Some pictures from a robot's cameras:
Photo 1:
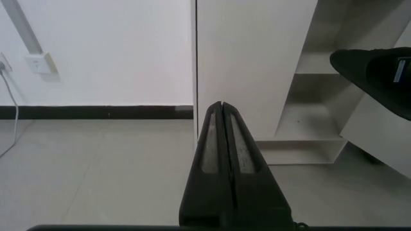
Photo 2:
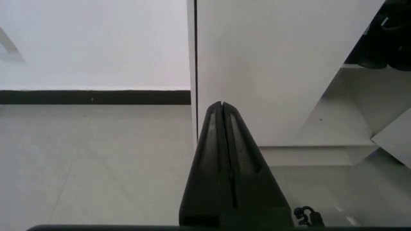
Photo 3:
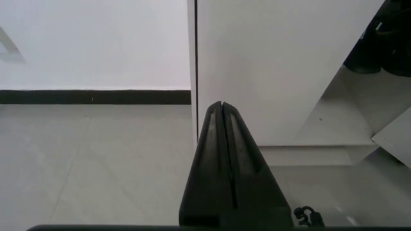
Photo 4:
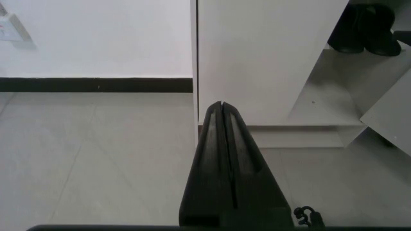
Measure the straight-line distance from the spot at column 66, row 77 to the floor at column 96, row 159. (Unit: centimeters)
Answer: approx. 36.7 cm
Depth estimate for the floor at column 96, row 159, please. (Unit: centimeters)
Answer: approx. 70.0 cm
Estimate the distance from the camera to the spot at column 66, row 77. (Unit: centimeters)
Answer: approx. 81.1 cm
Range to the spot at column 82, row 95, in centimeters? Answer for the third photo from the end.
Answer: approx. 77.3 cm
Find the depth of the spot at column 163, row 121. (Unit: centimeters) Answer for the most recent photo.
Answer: approx. 79.2 cm
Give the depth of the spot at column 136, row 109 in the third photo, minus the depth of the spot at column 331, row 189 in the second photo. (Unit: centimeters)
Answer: 14.0 cm
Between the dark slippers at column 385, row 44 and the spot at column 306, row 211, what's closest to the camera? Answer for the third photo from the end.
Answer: the dark slippers at column 385, row 44
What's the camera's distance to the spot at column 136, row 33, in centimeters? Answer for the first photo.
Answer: approx. 75.6 cm
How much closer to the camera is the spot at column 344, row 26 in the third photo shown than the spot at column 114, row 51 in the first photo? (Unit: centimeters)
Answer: 48.0 cm
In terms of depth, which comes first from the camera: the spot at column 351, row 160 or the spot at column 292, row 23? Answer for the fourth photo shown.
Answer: the spot at column 292, row 23
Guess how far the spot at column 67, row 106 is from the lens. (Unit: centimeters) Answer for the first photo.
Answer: approx. 92.0 cm
